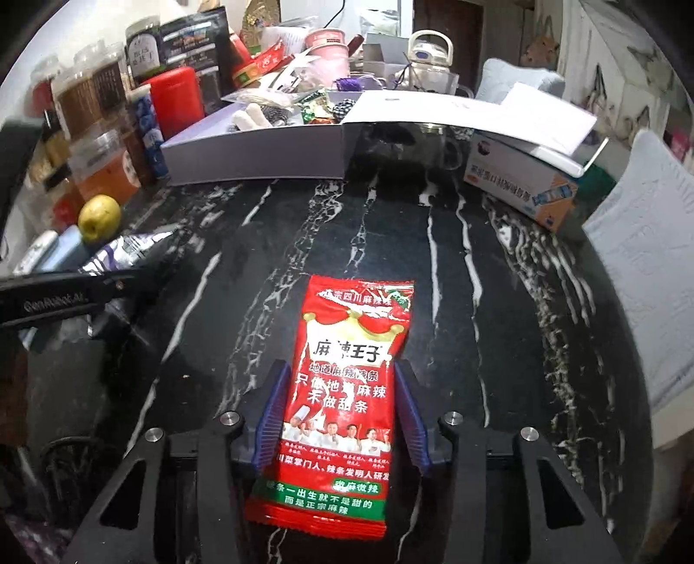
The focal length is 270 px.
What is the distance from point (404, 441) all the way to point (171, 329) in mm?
149

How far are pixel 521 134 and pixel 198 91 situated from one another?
1.403 feet

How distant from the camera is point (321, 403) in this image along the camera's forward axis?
10.4 cm

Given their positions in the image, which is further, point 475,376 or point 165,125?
point 165,125

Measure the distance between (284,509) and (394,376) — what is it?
0.238ft

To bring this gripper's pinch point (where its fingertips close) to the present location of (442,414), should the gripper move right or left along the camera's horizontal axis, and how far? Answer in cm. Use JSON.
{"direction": "right", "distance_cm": 3.1}

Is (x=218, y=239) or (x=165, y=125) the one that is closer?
(x=218, y=239)

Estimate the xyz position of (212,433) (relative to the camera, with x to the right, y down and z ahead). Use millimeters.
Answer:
(-38, 40, 64)

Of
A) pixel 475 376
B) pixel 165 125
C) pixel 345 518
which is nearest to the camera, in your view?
pixel 345 518

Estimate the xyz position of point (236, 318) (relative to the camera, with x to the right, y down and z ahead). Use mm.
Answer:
(-62, 13, 150)

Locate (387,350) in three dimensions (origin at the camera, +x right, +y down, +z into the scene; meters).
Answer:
(0.021, 0.025, 0.119)

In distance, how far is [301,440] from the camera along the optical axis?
0.094 metres

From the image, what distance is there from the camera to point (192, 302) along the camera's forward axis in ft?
0.517

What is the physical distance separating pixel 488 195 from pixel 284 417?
27.0cm

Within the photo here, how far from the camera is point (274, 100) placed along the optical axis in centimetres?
29.1

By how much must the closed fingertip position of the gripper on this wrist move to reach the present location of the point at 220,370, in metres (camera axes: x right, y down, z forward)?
(-0.066, 0.004, 0.000)

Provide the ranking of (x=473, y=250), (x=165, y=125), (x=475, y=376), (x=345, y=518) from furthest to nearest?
(x=165, y=125) > (x=473, y=250) > (x=475, y=376) > (x=345, y=518)

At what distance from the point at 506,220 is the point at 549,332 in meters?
0.121

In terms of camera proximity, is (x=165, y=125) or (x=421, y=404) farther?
(x=165, y=125)

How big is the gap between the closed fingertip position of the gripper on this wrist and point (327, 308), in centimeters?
3.2

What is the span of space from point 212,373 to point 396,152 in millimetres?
307

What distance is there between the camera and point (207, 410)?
11.5 centimetres

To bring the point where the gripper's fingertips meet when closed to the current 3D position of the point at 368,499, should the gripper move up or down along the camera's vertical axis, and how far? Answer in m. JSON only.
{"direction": "down", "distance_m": 0.039}

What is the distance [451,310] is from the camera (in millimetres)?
149

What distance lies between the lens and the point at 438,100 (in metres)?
0.258

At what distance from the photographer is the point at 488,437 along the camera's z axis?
65mm

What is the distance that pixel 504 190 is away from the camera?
0.218m
